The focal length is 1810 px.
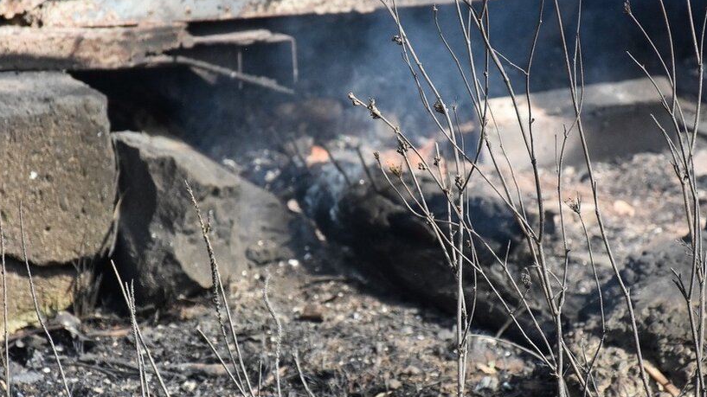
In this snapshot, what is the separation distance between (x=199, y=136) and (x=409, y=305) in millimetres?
2747

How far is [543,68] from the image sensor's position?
1354 centimetres

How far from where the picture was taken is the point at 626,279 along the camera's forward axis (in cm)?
728

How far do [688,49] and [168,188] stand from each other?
767 centimetres

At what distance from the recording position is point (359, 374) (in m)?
7.28

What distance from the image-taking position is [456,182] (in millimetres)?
3963

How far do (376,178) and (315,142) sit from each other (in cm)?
251

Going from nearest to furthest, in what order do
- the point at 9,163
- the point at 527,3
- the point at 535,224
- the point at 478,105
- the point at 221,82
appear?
the point at 478,105, the point at 9,163, the point at 535,224, the point at 221,82, the point at 527,3

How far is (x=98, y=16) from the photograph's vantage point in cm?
847

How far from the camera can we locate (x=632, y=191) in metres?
11.8

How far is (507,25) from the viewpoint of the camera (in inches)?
508

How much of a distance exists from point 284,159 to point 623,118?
8.82ft

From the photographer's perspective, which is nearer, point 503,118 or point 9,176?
point 9,176

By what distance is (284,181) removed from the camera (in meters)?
10.9

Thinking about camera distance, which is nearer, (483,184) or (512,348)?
(512,348)

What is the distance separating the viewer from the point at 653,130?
12958 millimetres

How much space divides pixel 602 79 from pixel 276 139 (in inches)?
118

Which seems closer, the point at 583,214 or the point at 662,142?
the point at 583,214

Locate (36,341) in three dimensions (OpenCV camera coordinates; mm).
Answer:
(-1333, 601, 7582)

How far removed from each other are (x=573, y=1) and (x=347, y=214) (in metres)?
3.64

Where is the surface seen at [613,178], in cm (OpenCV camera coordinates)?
(175, -13, 1219)

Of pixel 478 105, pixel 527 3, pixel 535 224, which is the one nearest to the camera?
pixel 478 105

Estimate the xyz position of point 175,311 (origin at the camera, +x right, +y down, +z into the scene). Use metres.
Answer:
(-0.82, 0.52, 8.27)
